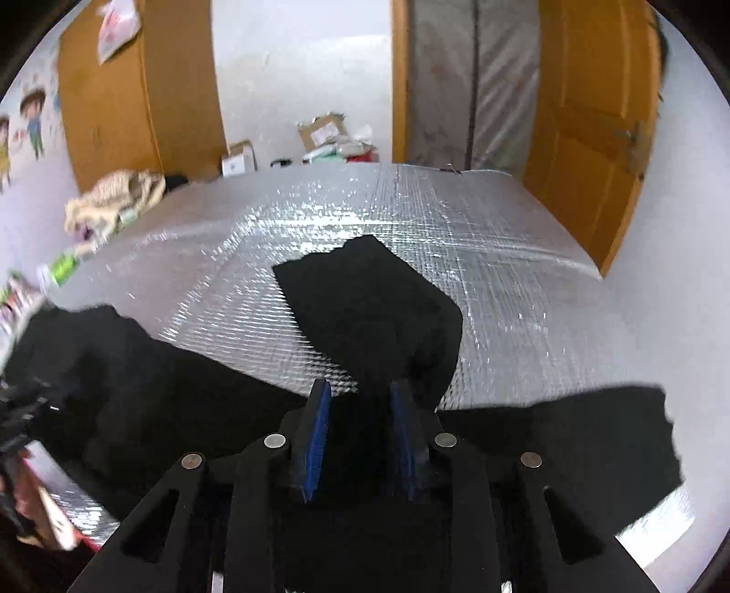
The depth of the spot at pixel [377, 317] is 23 cm.
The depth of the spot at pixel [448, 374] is 20 cm.
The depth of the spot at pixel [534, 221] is 40 cm.
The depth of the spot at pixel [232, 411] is 18 cm.
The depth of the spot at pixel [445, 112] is 127 cm.
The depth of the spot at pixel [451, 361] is 20 cm.
